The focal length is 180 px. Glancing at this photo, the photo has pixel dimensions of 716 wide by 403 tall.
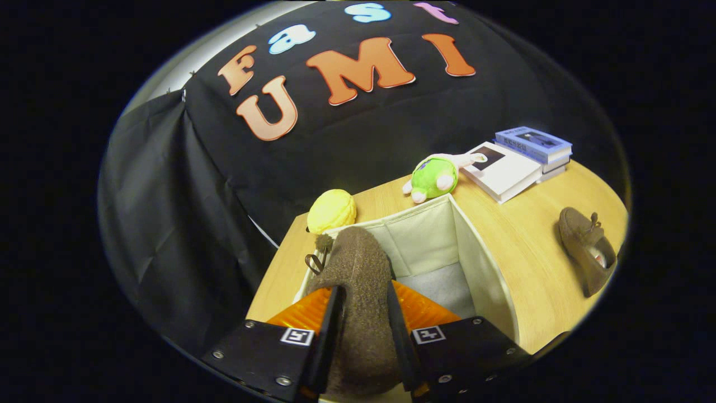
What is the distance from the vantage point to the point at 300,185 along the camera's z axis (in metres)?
0.803

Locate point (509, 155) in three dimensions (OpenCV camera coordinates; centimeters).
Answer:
(41.6, -17.3, 37.6)

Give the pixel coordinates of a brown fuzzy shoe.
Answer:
[356, 268]

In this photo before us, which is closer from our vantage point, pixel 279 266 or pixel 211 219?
pixel 279 266

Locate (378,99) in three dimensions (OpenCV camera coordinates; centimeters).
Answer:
(5.5, -45.8, 55.9)

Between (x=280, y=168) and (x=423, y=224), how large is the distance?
73.1cm

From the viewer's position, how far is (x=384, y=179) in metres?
0.747

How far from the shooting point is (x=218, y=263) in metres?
0.670

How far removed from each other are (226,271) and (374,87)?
115.8 centimetres

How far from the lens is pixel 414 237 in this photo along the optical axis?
0.825 ft

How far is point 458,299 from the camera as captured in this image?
0.224 metres

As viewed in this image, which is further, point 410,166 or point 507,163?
point 410,166

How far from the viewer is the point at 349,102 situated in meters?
0.573

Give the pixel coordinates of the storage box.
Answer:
[481, 263]

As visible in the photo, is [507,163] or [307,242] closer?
[507,163]

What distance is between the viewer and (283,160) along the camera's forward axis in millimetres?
735

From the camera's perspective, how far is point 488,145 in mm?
478

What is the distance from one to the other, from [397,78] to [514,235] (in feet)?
2.208

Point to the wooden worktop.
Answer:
(526, 240)

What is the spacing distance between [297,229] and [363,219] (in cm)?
31.5
